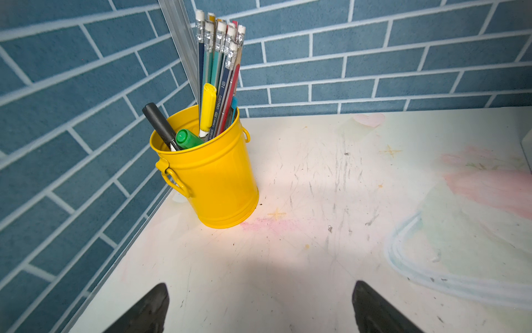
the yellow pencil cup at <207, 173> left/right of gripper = left
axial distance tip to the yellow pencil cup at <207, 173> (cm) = 10.6
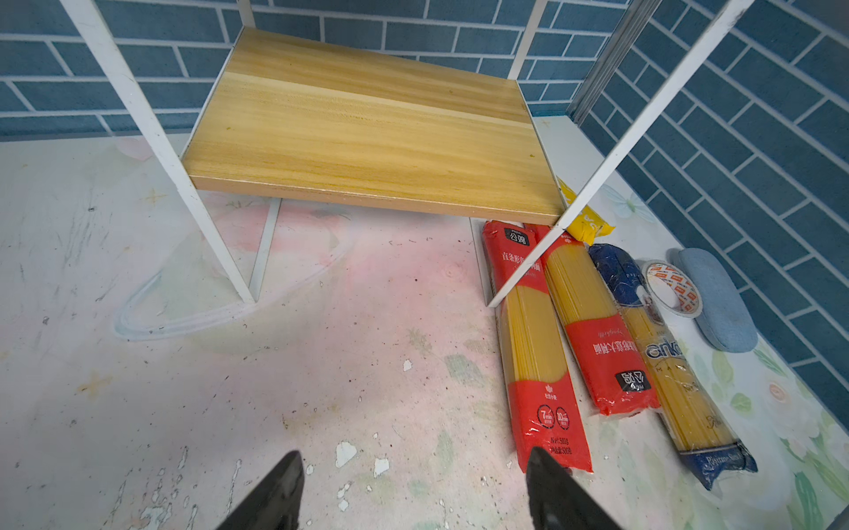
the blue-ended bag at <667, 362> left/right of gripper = right
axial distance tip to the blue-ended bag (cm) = 21.5
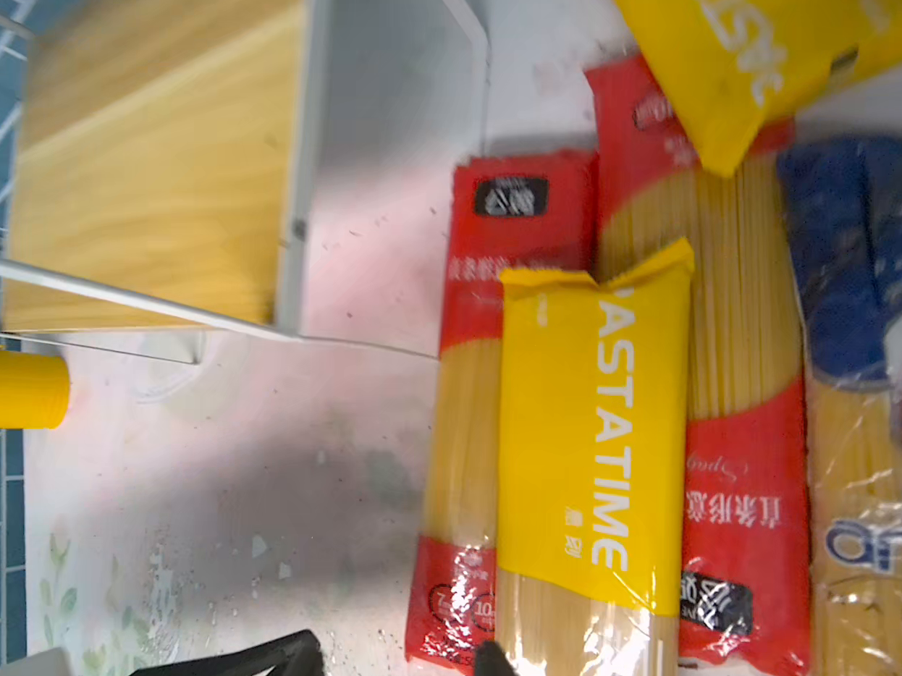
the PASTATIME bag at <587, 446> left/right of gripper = right
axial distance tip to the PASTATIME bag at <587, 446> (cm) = 13.4
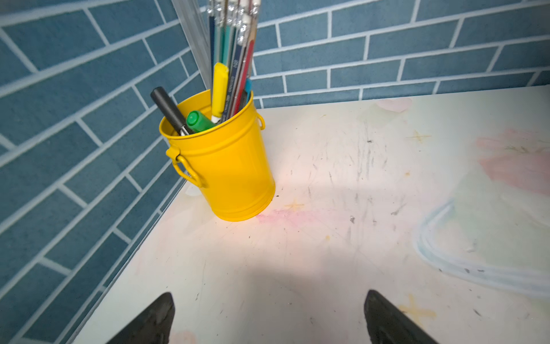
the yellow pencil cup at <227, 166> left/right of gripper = left
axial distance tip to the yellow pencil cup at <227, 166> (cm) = 11.0
